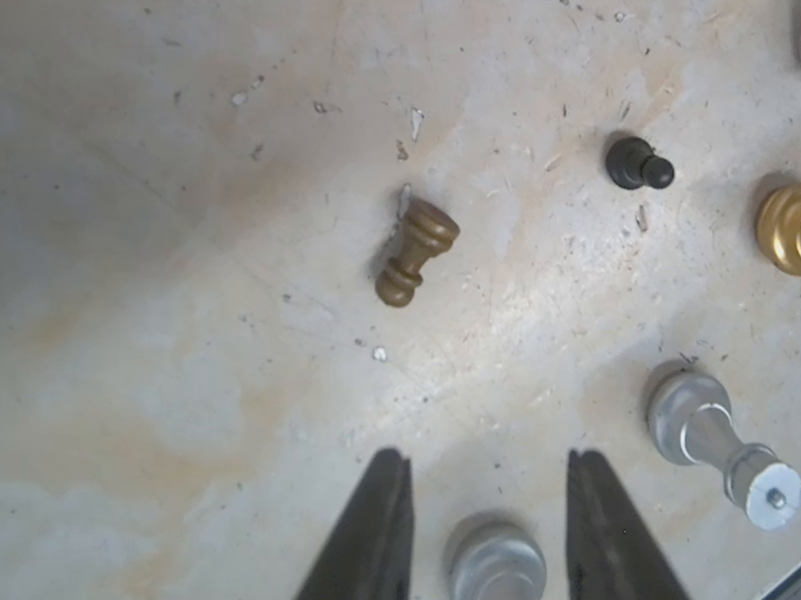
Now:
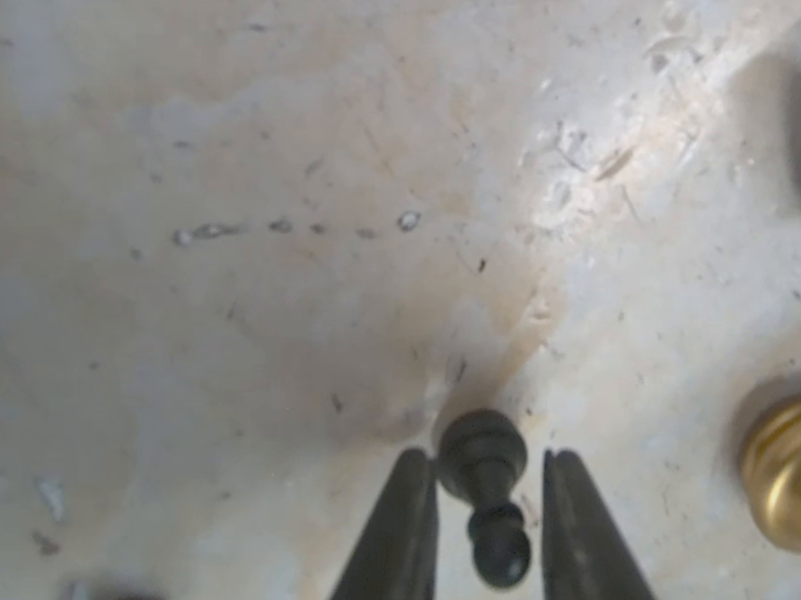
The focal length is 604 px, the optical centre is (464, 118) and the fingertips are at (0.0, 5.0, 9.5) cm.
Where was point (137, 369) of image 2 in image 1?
[480, 58]
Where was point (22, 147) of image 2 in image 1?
out of view
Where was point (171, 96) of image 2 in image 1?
out of view
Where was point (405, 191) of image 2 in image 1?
[621, 0]
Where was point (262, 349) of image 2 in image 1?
[539, 66]
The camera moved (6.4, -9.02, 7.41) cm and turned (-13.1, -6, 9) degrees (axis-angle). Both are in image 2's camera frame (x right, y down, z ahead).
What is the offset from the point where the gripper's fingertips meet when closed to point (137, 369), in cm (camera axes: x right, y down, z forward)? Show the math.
In image 1: (480, 58)
Lens distortion: small
Without the rotation = (480, 58) rotated by (13.1, 6, -9) degrees = (525, -95)
Shift in y = -95 − 369 = -464 px
Pixels from centre = -95 − 118 = -213 px
Depth = (focal length × move down − pixels from centre × move ahead) / shift = (604 × (-9.02) − (-213) × 7.41) / (-464) = (-5448.08 − (-1578.33)) / (-464) = -3869.75 / (-464) = 8.3 cm
Right of the camera ≈ -4.5 cm
Down from the camera ≈ 3.2 cm
From the fingertips = (right, down, depth) − fingertips = (-4.5, 3.2, 8.3) − (0.0, 5.0, 9.5) = (-4.5, -1.8, -1.2) cm
Would the fingertips close on that exact spot? no
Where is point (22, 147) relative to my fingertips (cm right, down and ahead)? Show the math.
In image 1: out of view, so can't triangulate
Estimated depth ≈ 7.7 cm
Right of the camera = (x − centre x) × depth / focal length = (22 − 464) × 7.7 / 604 = -5.6 cm
Down from the camera = (y − centre y) × depth / focal length = (147 − 118) × 7.7 / 604 = 0.4 cm
From the fingertips = (right, down, depth) − fingertips = (-5.6, 0.4, 7.7) − (0.0, 5.0, 9.5) = (-5.6, -4.6, -1.8) cm
Would the fingertips close on that exact spot? no
